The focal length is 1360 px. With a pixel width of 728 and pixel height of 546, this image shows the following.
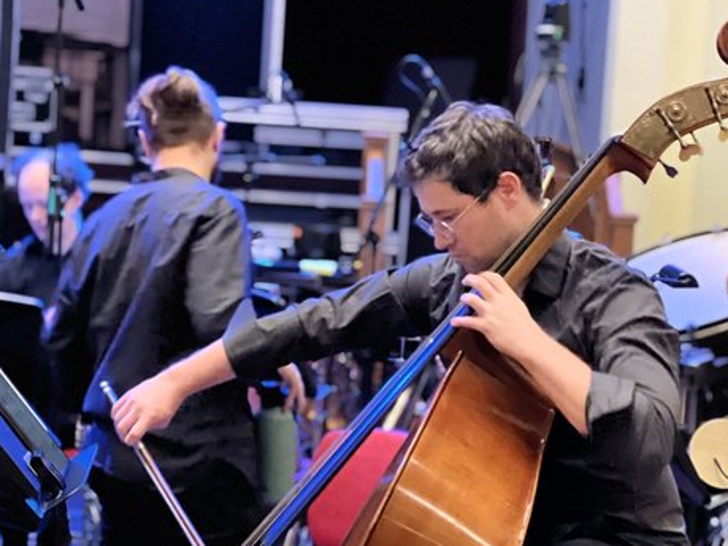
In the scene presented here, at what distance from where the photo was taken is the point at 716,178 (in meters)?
6.60

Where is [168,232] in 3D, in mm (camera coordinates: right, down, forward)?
(-418, -86, 2932)

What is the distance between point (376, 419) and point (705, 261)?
115 inches

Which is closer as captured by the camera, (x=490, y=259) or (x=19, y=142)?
(x=490, y=259)

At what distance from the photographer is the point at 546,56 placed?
6569 mm

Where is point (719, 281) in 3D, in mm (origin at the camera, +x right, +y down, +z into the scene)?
(1286, 31, 4898)

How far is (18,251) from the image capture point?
523 cm

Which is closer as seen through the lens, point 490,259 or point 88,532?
point 490,259

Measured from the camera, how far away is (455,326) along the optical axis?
2.10m

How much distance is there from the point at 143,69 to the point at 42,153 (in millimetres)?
4172

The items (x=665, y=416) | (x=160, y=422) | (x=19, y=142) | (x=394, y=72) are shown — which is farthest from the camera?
(x=394, y=72)

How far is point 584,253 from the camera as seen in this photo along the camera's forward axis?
7.69 ft

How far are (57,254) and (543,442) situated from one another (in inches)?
128

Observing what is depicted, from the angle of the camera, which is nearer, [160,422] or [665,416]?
[665,416]

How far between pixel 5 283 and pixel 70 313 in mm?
2159

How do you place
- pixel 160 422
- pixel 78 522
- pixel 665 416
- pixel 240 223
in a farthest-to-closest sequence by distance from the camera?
pixel 78 522
pixel 240 223
pixel 160 422
pixel 665 416

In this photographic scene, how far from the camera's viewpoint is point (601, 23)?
23.2 feet

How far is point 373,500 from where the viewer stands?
2.27 meters

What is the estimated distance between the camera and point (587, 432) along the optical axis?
2015 mm

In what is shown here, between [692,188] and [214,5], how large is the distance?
4.29 meters

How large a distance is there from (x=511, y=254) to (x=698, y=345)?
277 cm

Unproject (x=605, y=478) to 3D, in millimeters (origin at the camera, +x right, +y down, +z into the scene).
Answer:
(407, 347, 2283)

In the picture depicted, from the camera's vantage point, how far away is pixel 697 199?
6658mm
